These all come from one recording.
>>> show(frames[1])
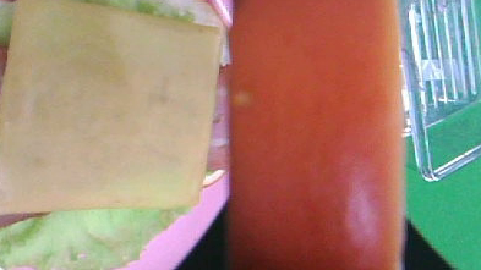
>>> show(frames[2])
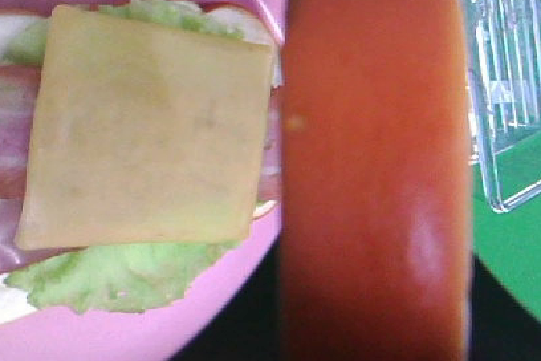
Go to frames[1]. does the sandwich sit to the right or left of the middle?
left

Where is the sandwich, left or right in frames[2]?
left

